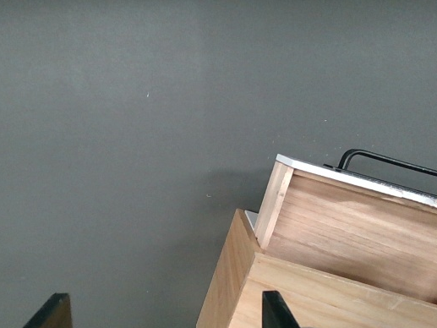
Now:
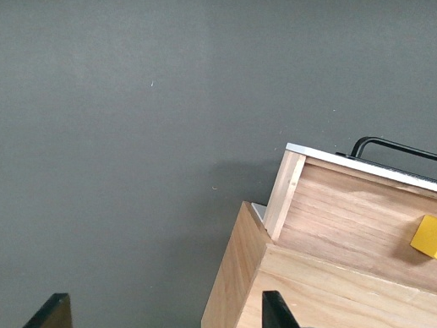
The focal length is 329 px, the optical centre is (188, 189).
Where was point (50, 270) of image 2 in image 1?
[49, 274]
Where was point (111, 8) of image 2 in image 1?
[108, 21]
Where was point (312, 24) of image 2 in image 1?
[303, 36]
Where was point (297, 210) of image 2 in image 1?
[287, 219]
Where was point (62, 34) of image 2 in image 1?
[61, 46]
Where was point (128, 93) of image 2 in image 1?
[125, 103]
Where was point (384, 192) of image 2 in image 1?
[371, 202]
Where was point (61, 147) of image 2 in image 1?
[59, 155]
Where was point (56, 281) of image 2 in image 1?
[54, 285]
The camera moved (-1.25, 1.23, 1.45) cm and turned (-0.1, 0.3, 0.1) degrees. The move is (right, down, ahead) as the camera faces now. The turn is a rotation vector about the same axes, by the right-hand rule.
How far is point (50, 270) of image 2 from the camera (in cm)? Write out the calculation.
Same point in image 1: (49, 274)
Lens distortion: small
With the camera's turn undone = (49, 274) rotated by (0.1, -0.3, -0.1) degrees = (47, 274)
Disparity in y = 274 - 270 = 4 px, too small to triangulate
Depth ≈ 61.6 cm
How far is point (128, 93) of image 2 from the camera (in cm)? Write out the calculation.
Same point in image 1: (125, 103)
Lens distortion: small
With the camera's turn undone = (125, 103) rotated by (0.1, -0.3, -0.1) degrees = (123, 102)
Disparity in y = 102 - 93 = 9 px, too small to triangulate
Depth ≈ 54.0 cm
